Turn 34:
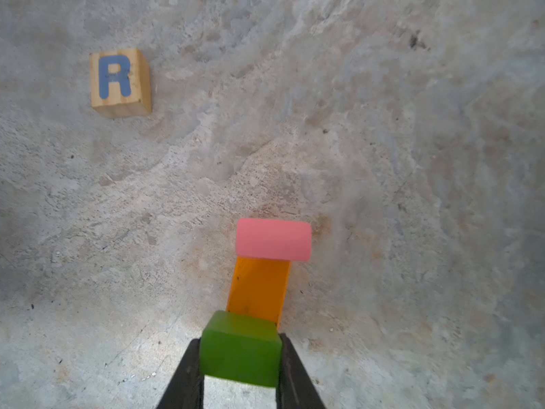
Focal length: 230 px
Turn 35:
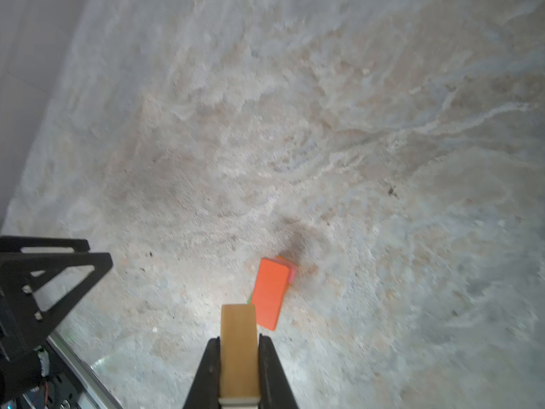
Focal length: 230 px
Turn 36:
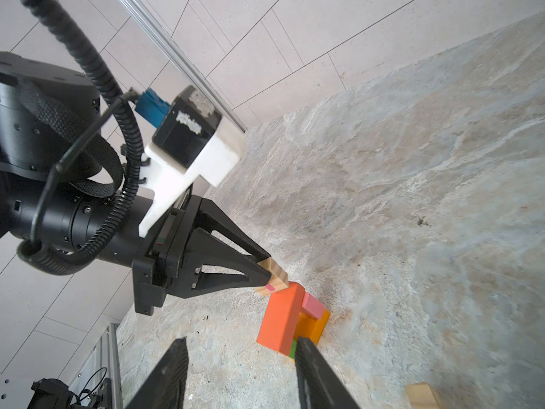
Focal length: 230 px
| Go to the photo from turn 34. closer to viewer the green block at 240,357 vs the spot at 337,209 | green block at 240,357 |
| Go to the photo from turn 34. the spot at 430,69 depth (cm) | 15.2 |
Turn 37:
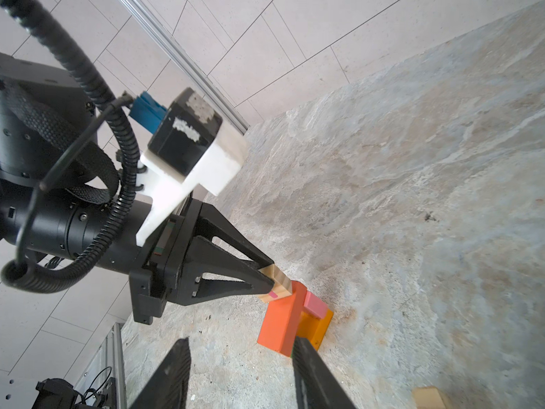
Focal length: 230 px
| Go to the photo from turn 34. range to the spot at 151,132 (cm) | 13.7 |
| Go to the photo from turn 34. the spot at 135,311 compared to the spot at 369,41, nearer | spot at 135,311 |
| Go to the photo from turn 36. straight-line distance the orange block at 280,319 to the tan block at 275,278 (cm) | 3.8 |
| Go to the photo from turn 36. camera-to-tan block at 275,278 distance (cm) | 20.1 |
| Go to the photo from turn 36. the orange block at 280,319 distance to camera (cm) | 20.7 |
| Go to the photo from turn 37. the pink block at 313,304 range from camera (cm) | 21.9 |
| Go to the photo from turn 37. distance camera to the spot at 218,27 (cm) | 57.1 |
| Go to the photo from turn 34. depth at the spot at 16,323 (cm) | 11.8 |
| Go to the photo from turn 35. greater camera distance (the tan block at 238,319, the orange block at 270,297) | orange block |
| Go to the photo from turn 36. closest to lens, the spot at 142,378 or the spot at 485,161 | spot at 485,161 |
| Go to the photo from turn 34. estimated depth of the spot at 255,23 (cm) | 14.8 |
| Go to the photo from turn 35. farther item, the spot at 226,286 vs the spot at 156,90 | spot at 156,90 |
